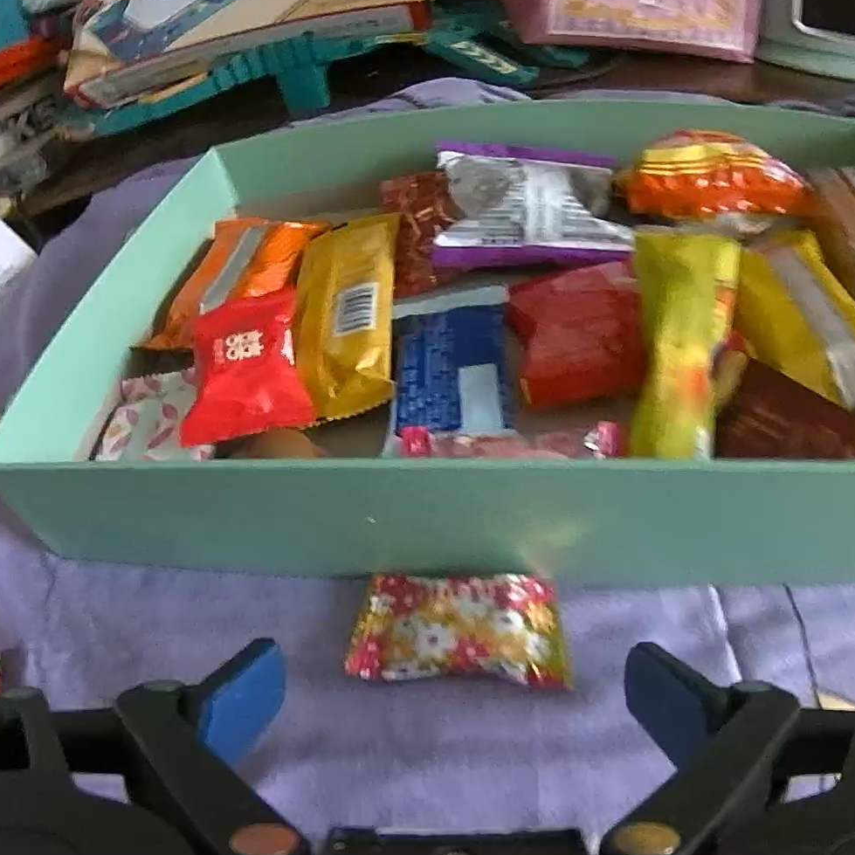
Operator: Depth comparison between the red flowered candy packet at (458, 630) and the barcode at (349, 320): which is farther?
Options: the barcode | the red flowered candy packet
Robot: the barcode
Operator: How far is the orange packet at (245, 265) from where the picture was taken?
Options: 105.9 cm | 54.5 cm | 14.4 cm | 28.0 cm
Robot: 28.0 cm
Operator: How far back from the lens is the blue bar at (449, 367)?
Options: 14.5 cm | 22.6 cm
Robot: 22.6 cm
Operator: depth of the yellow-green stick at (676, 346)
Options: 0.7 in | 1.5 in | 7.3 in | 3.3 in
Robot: 7.3 in
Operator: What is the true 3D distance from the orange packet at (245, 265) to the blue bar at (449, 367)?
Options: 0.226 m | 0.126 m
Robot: 0.126 m
